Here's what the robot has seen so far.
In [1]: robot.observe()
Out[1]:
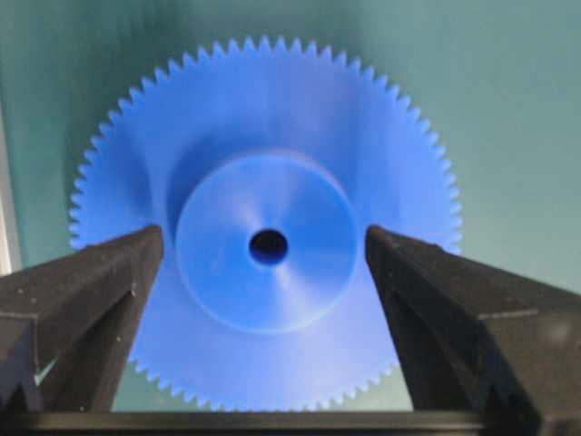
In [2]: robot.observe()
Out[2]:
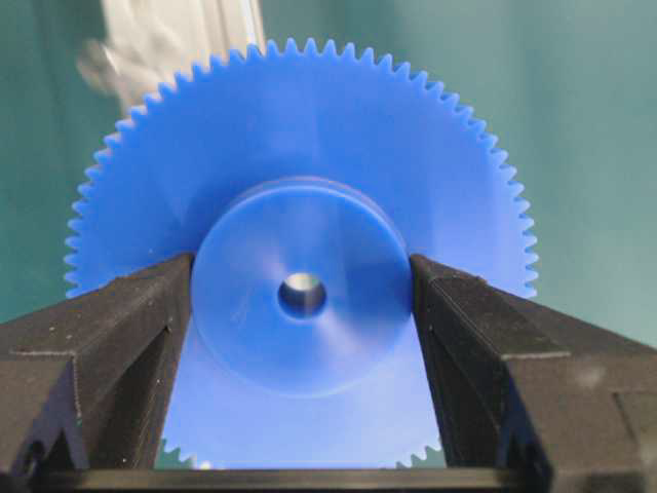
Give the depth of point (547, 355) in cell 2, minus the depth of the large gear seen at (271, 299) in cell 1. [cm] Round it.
-7 centimetres

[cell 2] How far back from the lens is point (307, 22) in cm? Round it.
29 centimetres

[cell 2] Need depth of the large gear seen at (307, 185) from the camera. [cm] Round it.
15 centimetres

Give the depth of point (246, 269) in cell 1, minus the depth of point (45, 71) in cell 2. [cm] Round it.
-14 centimetres

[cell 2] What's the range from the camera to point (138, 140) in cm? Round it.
16 centimetres

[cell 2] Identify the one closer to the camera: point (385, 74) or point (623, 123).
point (385, 74)

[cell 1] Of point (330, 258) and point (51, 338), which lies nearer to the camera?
point (51, 338)

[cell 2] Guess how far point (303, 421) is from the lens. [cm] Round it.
17 centimetres

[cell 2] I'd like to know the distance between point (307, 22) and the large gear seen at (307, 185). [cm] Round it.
17 centimetres

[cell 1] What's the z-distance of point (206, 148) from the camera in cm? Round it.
17 centimetres

